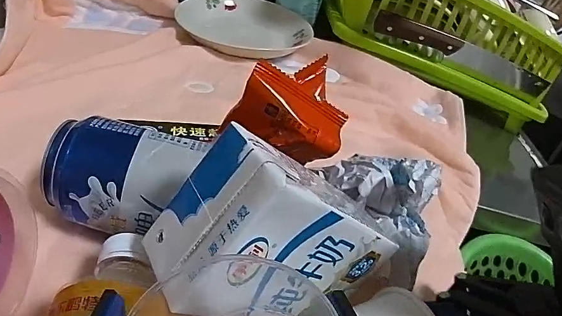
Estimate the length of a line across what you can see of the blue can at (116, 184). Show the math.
Actual size ≈ 5.9 cm
Edges: (104, 232), (133, 125)
Apparent size = sqrt((133 - 104)^2 + (232 - 125)^2) = 111 px
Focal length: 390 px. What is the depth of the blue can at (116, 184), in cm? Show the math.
Depth = focal length * actual size / apparent size = 390 * 5.9 / 111 = 20.7 cm
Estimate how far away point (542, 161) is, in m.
0.468
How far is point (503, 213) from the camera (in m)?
0.347
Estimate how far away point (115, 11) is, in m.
0.487
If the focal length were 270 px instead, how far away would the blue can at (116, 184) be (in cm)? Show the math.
Depth = focal length * actual size / apparent size = 270 * 5.9 / 111 = 14.4 cm
